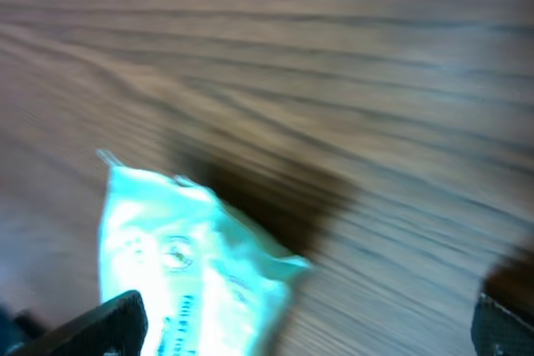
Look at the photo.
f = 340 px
With the gripper as reference, the teal snack packet sits to the left.
To be level with the teal snack packet, the gripper must still advance 2.5 centimetres.
